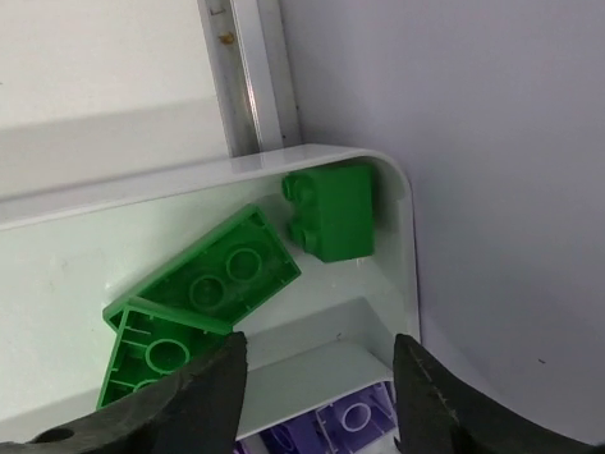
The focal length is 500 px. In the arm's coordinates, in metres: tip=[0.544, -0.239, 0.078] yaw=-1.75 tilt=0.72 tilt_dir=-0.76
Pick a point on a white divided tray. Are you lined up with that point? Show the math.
White divided tray: at (21, 273)
Going straight down, the gripper lands at: (277, 306)
Gap right in the picture: about -0.080 m
Gap up in the picture: about 0.018 m
Picture right, in the arm's axes = (cos(yaw), sin(yaw)) = (cos(-1.75), sin(-1.75)) = (-0.178, -0.984)
Picture up, in the arm's axes = (-sin(yaw), cos(yaw)) = (0.984, -0.178)
Move = gap right * picture right + gap up * picture up = -0.080 * (-0.178, -0.984) + 0.018 * (0.984, -0.178) = (0.032, 0.076) m
Target = tip + move = (0.544, -0.239) + (0.032, 0.076) = (0.576, -0.163) m
Distance to move = sqrt(0.032^2 + 0.076^2) = 0.082 m
Lined up (within 0.02 m)? 0.082 >= 0.02, so no
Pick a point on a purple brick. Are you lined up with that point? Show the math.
Purple brick: at (293, 444)
Going straight down, the gripper lands at: (277, 306)
Gap right in the picture: about 0.001 m
Gap up in the picture: about -0.052 m
Picture right, in the arm's axes = (cos(yaw), sin(yaw)) = (cos(-1.75), sin(-1.75)) = (-0.178, -0.984)
Picture up, in the arm's axes = (-sin(yaw), cos(yaw)) = (0.984, -0.178)
Move = gap right * picture right + gap up * picture up = 0.001 * (-0.178, -0.984) + (-0.052) * (0.984, -0.178) = (-0.051, 0.008) m
Target = tip + move = (0.544, -0.239) + (-0.051, 0.008) = (0.493, -0.231) m
Distance to move = sqrt((-0.051)^2 + 0.008^2) = 0.052 m
Lined up (within 0.02 m)? 0.052 >= 0.02, so no
